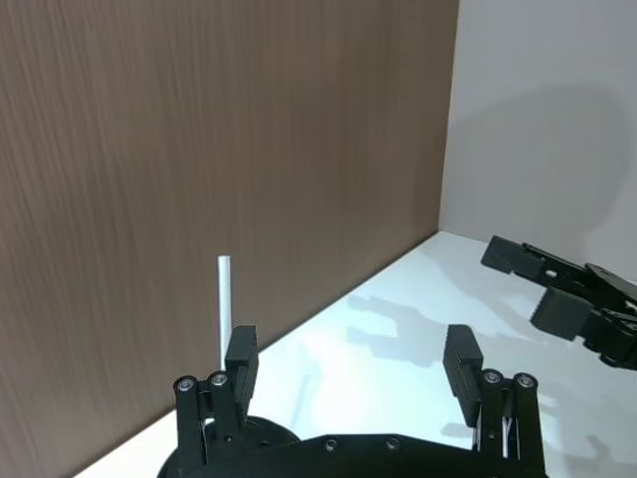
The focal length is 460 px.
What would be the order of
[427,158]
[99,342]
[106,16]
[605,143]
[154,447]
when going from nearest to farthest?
1. [106,16]
2. [99,342]
3. [154,447]
4. [605,143]
5. [427,158]

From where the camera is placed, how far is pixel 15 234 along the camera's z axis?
0.960 feet

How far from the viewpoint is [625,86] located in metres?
0.570

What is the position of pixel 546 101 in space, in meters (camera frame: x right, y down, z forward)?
(0.326, -0.196, 0.641)

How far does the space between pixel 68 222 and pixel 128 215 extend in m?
0.044

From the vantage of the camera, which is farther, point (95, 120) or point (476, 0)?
point (476, 0)

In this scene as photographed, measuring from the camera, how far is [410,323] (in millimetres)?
558

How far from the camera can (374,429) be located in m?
0.397

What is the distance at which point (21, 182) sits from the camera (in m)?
0.288

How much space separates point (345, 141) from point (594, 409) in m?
0.386

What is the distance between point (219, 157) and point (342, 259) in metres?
0.252

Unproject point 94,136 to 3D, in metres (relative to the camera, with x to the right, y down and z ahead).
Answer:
(-0.153, -0.070, 0.317)

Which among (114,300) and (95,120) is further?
(114,300)

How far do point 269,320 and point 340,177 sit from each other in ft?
0.616

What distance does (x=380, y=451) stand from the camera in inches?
4.59

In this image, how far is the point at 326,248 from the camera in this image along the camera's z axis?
1.863 ft

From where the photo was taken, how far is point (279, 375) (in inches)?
17.89
